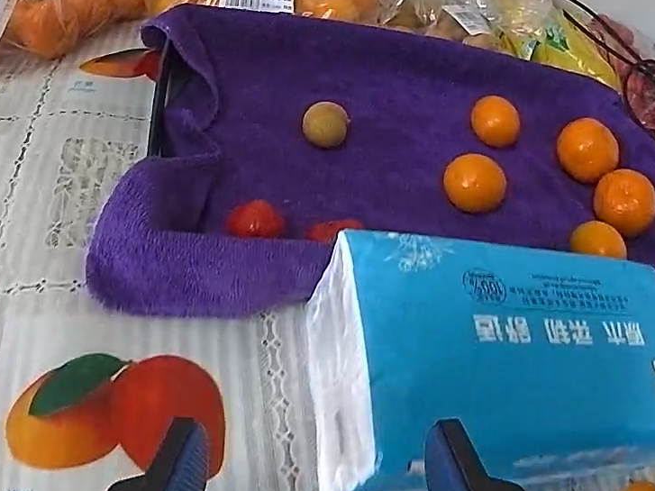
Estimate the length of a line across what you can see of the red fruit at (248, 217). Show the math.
True span ~ 2.4 cm
Opposite edges: (227, 217), (283, 219)
Span in pixels = sqrt((283 - 227)**2 + (219 - 217)**2) = 56 px
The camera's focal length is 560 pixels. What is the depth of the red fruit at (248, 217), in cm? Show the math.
Depth = focal length * true span / span in pixels = 560 * 2.4 / 56 = 24.0 cm
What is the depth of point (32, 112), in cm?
27.7
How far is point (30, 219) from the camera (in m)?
0.23
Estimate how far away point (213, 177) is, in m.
0.26
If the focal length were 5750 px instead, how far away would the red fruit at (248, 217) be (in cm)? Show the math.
Depth = focal length * true span / span in pixels = 5750 * 2.4 / 56 = 246.4 cm
